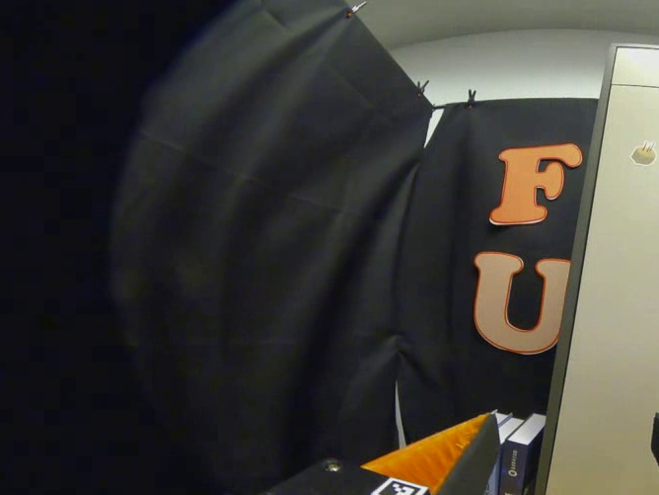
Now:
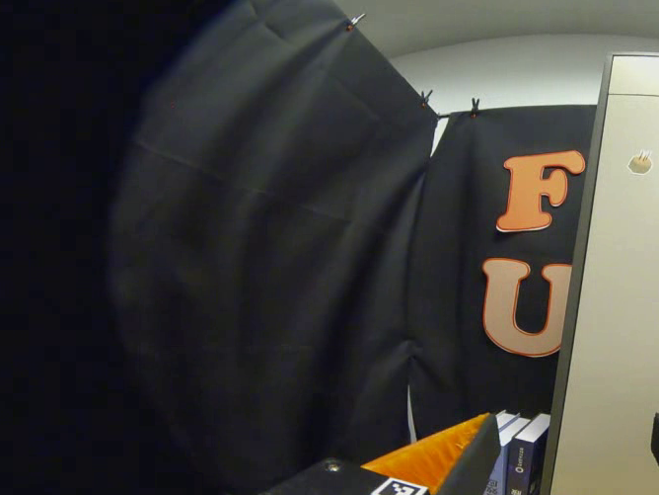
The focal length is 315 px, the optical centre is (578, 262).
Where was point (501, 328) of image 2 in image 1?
[493, 324]
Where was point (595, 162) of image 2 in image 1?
[596, 153]
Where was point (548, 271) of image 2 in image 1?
[542, 265]
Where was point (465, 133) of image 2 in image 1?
[460, 125]
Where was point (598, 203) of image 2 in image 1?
[599, 195]
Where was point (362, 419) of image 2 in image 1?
[349, 417]
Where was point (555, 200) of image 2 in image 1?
[551, 193]
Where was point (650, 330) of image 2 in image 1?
[652, 328]
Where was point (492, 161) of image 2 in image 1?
[487, 153]
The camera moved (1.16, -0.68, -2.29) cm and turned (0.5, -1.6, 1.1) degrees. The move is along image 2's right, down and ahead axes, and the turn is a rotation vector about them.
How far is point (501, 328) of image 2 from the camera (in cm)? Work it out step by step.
In image 1: (493, 324)
Lens distortion: too large to triangulate
Estimated depth: about 97.2 cm
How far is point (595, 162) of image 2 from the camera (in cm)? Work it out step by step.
In image 1: (596, 153)
Lens distortion: too large to triangulate
Estimated depth: about 48.2 cm
